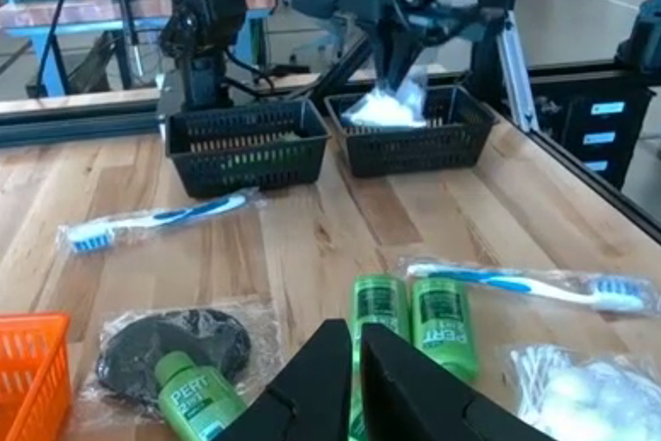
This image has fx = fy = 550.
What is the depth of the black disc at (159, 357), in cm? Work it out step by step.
Real size ≈ 9.7 cm
Edges: (97, 376), (246, 331)
Apparent size = √((246 − 97)² + (376 − 331)²) = 156 px
Depth = focal length × real size ÷ apparent size = 550 × 9.7 ÷ 156 = 34.2 cm
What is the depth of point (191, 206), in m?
0.527
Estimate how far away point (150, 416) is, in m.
0.323
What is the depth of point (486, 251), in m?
0.447
